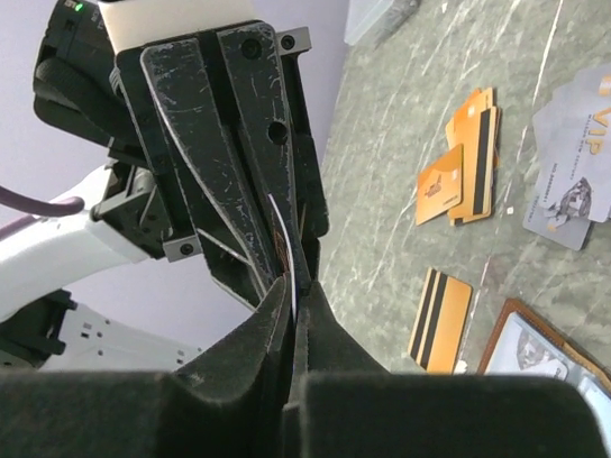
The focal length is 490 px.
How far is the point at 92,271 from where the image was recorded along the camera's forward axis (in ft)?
1.201

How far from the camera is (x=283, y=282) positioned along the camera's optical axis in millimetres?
139

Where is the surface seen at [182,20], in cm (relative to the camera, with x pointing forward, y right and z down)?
(19.1, -4.8, -8.2)

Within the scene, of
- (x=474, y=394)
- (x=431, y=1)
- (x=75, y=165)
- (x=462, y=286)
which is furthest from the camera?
(x=75, y=165)

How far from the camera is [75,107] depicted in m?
0.262

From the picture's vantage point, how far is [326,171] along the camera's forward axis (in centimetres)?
80.6

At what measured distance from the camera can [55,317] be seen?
474 millimetres

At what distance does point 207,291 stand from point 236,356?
0.814m

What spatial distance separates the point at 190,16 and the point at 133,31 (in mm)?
23

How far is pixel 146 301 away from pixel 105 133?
2.058 ft

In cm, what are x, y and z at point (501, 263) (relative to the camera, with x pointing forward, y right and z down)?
(34.8, 14.2, 2.5)

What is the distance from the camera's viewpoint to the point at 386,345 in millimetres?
503

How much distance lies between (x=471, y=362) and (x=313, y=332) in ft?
0.994

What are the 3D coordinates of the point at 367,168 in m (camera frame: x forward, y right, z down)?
(0.632, 0.081, -0.078)

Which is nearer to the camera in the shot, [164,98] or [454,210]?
[164,98]

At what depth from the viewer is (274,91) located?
184 millimetres

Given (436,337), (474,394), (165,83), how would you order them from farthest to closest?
1. (436,337)
2. (165,83)
3. (474,394)

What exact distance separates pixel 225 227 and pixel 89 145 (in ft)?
2.125

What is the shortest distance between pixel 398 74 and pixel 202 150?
1.500 ft

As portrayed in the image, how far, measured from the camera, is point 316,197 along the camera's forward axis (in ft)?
0.746

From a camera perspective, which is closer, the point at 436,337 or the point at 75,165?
the point at 436,337

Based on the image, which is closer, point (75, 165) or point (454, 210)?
point (454, 210)

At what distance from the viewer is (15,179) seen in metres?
0.748
